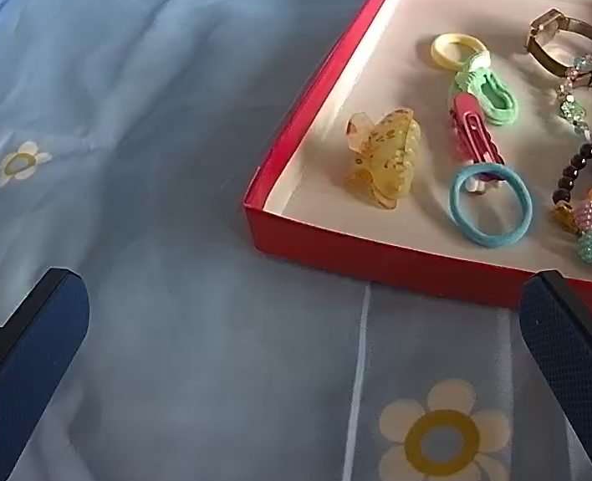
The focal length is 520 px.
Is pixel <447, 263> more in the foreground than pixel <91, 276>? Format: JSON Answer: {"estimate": true}
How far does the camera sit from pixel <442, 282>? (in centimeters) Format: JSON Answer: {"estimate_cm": 18.7}
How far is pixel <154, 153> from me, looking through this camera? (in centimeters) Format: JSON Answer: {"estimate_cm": 30.3}
